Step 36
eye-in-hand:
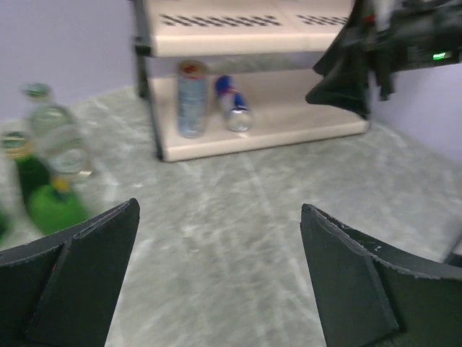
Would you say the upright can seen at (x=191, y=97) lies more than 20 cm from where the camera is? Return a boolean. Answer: true
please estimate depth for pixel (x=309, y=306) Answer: Somewhere near 39.1 cm.
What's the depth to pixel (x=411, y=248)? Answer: Close to 47.2 cm.
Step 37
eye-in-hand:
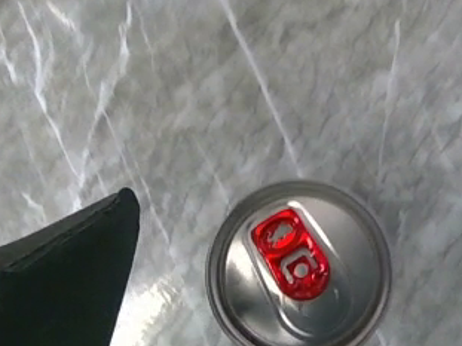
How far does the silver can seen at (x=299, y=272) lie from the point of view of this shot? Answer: It's roughly 15.9 cm from the lens.
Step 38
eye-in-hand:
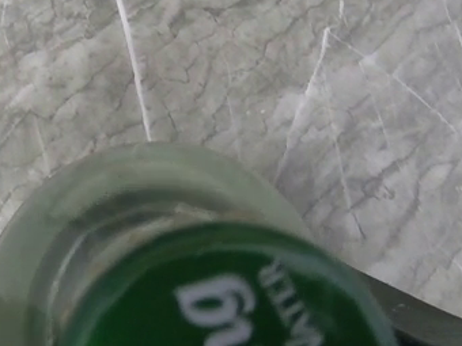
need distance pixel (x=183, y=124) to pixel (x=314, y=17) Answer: About 7.4 cm apart.
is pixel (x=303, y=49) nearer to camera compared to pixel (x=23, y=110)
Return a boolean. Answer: false
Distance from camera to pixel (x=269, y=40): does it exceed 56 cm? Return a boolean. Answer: false
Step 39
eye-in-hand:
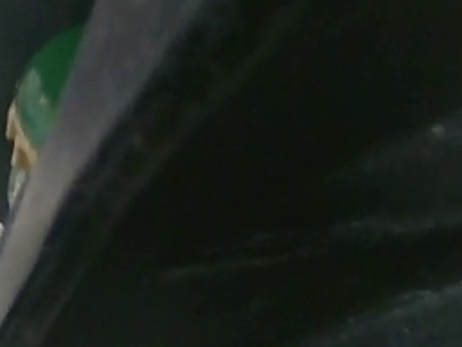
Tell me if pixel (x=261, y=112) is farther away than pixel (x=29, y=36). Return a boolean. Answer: false
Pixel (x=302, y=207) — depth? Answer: About 4.5 cm.
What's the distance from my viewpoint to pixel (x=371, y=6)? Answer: 3.6 cm or so.
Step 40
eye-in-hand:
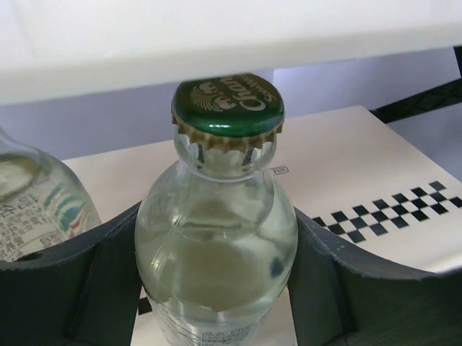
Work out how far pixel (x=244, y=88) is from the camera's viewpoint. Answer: Depth: 8.2 cm.
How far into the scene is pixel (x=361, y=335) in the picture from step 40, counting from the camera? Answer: Depth: 6.2 cm.
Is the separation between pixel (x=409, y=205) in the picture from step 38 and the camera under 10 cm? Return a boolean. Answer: false
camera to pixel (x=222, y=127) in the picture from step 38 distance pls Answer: 21.6 cm from the camera.
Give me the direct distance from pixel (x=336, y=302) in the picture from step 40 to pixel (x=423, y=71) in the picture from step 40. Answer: Around 40.2 cm, point to point.
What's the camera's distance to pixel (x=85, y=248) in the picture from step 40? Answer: Somewhere near 8.3 cm.
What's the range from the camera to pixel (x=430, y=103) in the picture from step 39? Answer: It's 4.1 cm away.
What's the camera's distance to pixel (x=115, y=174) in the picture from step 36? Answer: Pixel (x=115, y=174) in the picture from step 36 sits about 50.0 cm away.
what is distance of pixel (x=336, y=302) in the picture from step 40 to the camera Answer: I'd estimate 7.0 cm.
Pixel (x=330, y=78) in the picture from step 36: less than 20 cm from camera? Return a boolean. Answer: false
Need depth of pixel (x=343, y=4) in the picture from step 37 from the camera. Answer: Roughly 31.3 cm from the viewpoint.
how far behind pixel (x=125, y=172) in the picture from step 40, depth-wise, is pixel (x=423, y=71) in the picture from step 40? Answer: Depth difference is 5.8 cm.
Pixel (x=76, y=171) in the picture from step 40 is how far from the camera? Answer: It's roughly 30.1 cm from the lens.
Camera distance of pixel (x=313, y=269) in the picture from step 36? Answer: Estimated at 12.5 cm.
